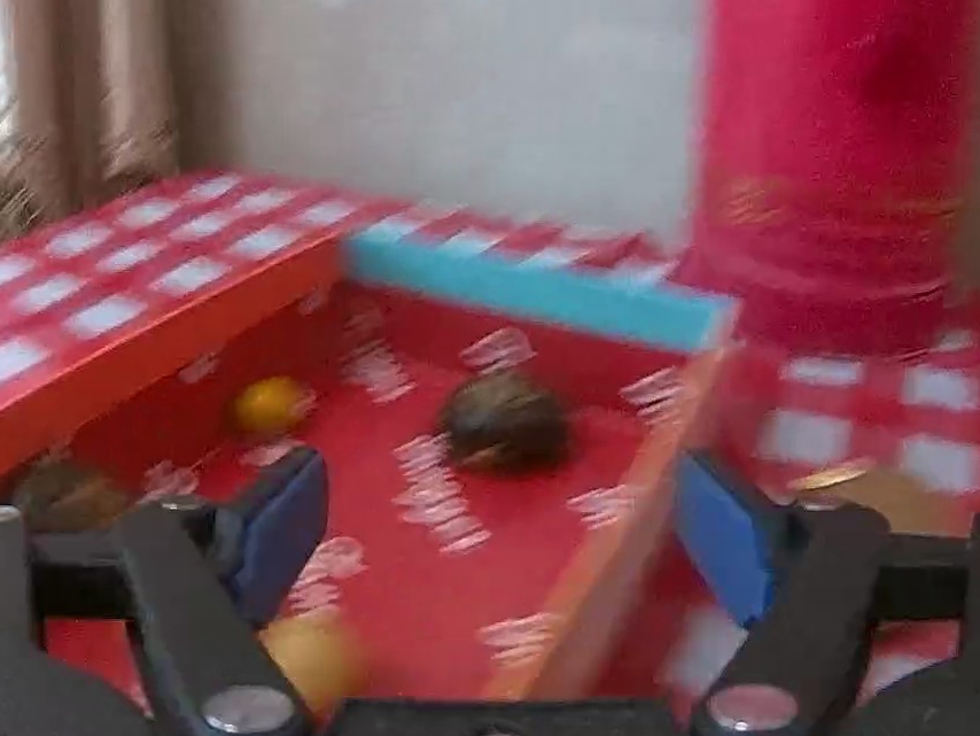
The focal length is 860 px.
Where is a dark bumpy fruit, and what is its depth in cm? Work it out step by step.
Position in the image: (504, 423)
Edge pixels: (438, 420), (568, 420)
Apparent size = 568 - 438 = 130 px
Actual size ≈ 4.5 cm
Depth = focal length × actual size / apparent size = 860 × 4.5 / 130 = 29.8 cm
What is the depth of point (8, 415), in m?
0.214
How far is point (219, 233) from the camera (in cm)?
52.1
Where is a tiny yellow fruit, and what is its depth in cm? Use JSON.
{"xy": [271, 405], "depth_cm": 30.4}
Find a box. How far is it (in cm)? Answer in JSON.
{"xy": [527, 288], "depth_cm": 33.2}
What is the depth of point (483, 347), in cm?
34.6
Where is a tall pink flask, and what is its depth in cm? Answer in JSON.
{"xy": [842, 1], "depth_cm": 32.6}
